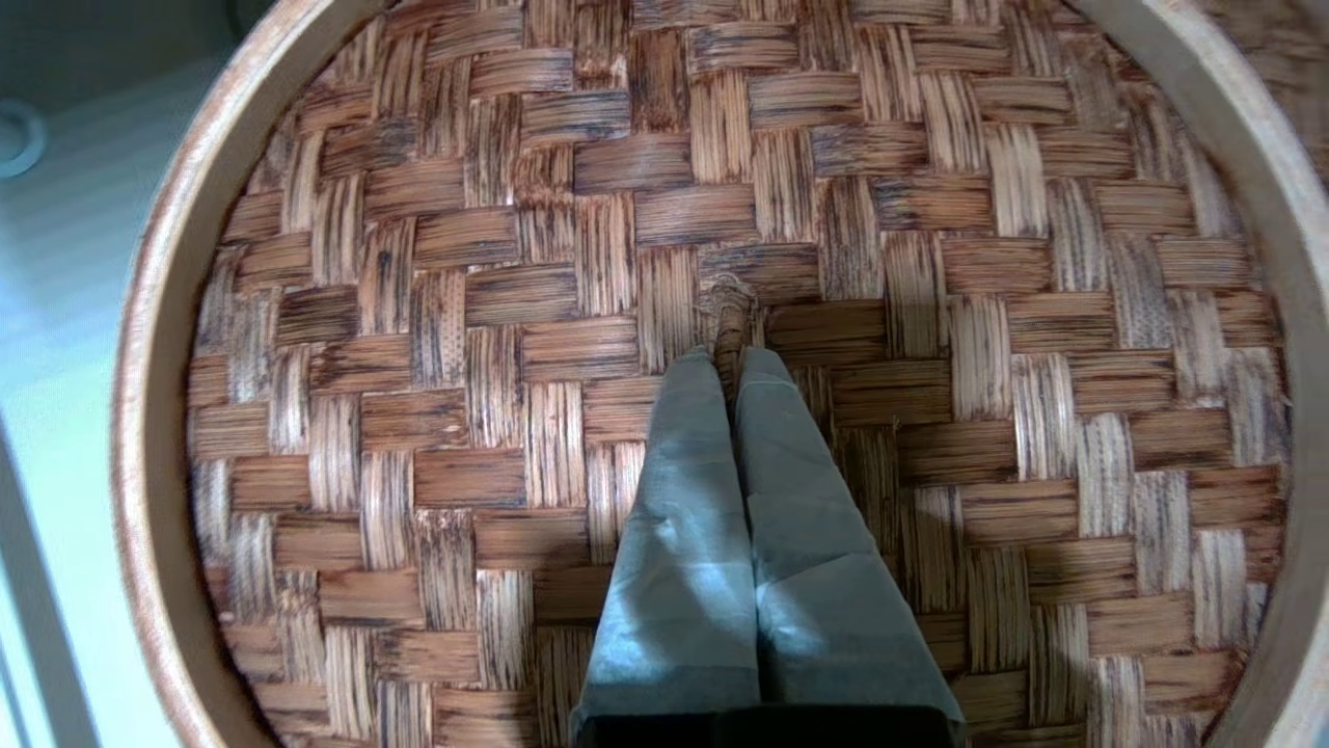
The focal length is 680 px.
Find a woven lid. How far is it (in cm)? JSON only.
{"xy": [911, 159], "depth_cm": 15.5}
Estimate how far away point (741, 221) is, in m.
0.158
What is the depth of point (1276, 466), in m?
0.144
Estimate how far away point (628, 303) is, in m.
0.157
